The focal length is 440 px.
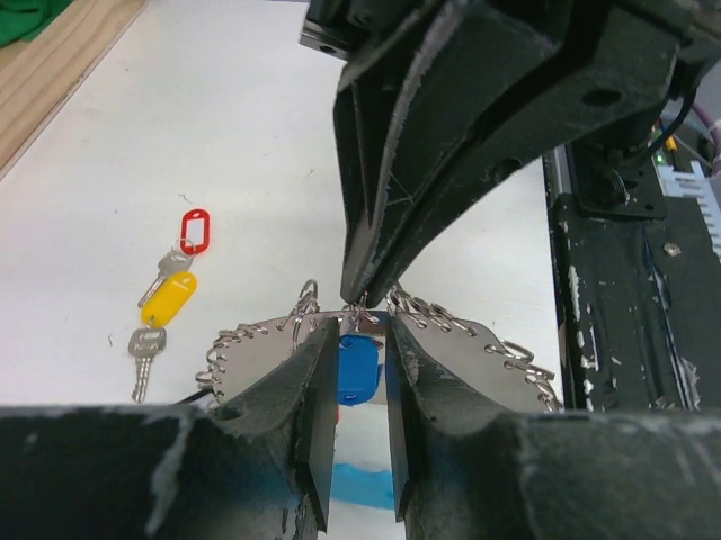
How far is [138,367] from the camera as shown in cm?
29.1

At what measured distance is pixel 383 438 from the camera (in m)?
0.263

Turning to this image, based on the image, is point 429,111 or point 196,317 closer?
point 429,111

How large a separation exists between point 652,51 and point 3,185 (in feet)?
1.627

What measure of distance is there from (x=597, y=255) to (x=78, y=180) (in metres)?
0.450

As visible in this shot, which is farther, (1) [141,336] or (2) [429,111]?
(1) [141,336]

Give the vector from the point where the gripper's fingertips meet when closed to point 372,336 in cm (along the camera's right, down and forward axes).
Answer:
(0.4, 0.7, 1.9)

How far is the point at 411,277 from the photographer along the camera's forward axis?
0.329 meters

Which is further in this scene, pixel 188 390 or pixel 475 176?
pixel 188 390

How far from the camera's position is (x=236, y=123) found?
0.440 meters

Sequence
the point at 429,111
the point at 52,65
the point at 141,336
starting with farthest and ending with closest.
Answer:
the point at 52,65 > the point at 141,336 > the point at 429,111

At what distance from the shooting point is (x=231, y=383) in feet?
0.697

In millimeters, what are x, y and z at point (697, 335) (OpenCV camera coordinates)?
(222, 45, 292)

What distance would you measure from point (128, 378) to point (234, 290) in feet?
0.295

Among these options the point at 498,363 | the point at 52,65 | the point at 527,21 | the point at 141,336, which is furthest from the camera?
the point at 52,65

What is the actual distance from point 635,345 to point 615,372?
27 millimetres

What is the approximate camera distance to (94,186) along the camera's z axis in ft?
1.286

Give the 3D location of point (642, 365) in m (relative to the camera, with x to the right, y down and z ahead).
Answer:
(0.180, 0.063, 0.285)

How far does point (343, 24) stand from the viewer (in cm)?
14.1

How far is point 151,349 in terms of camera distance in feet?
0.979

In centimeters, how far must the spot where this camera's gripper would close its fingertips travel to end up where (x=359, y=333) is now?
2.0

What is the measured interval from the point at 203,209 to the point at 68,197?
0.417ft

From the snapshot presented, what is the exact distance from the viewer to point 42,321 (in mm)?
313

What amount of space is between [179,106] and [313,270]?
0.863ft

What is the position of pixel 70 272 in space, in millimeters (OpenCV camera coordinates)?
(-230, 3, 337)

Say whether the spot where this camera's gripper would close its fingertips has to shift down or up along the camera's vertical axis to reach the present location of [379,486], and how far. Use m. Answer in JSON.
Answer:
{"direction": "down", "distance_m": 0.105}

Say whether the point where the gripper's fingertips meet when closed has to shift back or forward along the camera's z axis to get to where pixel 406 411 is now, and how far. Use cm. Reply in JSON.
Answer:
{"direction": "back", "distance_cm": 7.0}
